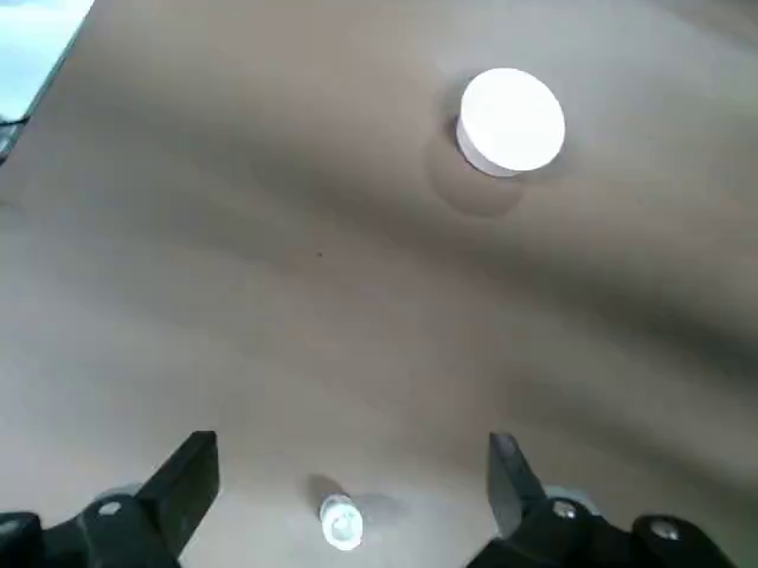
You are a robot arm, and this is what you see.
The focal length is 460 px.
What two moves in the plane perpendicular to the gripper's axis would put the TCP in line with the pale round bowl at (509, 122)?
Right: 0.140 m, up: 0.187 m
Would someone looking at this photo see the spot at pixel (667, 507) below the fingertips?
Yes
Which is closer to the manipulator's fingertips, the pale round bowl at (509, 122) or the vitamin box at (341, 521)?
The vitamin box
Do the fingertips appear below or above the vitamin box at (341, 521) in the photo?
Above
